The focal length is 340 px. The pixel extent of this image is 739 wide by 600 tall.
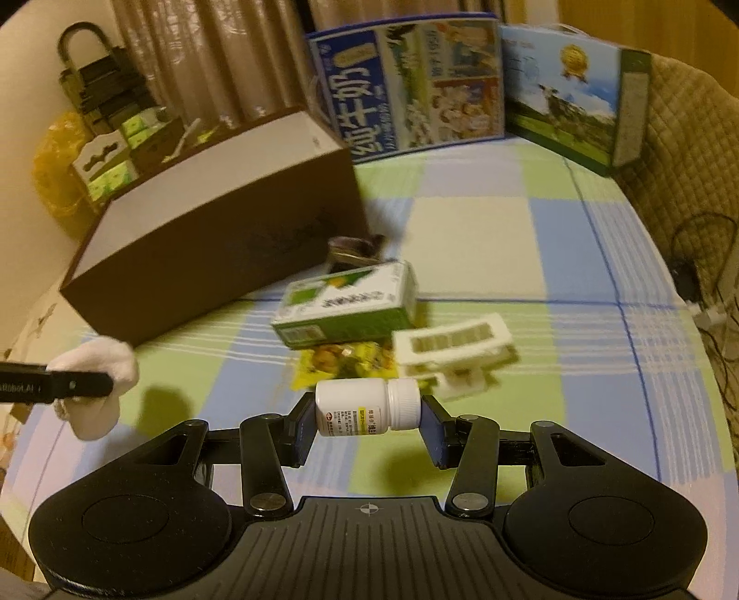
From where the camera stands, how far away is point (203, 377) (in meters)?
0.302

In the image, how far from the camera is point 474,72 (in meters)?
0.409

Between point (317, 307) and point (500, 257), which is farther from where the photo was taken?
point (500, 257)

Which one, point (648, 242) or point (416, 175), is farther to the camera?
point (416, 175)

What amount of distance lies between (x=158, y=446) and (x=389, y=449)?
0.181 m

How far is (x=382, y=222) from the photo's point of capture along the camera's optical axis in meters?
0.401

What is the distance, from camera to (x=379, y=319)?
0.854 ft

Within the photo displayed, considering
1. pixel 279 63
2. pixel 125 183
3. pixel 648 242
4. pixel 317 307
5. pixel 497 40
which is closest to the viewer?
pixel 317 307

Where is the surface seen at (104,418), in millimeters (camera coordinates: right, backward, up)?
(-203, -199, -77)

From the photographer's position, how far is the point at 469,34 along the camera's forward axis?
0.360 meters

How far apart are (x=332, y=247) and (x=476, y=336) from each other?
0.504 ft

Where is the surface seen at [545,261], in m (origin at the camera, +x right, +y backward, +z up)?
(0.178, -0.315, 0.058)

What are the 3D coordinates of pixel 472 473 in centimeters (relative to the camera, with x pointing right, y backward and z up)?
(2.2, -6.8, -3.4)

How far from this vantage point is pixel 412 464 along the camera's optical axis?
0.218 metres

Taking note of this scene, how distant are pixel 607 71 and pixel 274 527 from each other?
20.92 inches

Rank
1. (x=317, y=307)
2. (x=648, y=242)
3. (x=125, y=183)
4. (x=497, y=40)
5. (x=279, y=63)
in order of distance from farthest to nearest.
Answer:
(x=279, y=63) > (x=125, y=183) > (x=497, y=40) > (x=648, y=242) > (x=317, y=307)

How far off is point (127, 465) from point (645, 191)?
78.0 cm

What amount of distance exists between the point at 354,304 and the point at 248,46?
1655 millimetres

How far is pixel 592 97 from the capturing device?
0.327 metres

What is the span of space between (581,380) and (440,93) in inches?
17.41

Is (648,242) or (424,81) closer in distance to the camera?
(648,242)

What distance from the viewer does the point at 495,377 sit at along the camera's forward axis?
249 mm

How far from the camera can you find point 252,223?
307 millimetres
